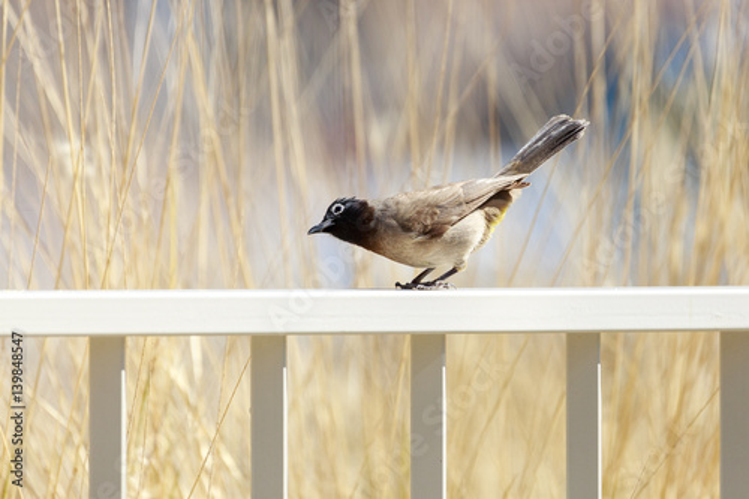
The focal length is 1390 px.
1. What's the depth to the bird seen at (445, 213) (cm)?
approx. 90.8 cm
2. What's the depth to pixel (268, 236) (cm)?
approx. 120.7 cm
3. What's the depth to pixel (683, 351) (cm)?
approx. 111.8 cm
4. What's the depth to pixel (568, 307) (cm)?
approx. 80.0 cm
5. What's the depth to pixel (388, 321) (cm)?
approx. 79.1 cm
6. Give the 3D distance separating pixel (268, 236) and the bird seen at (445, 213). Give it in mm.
approx. 330 mm
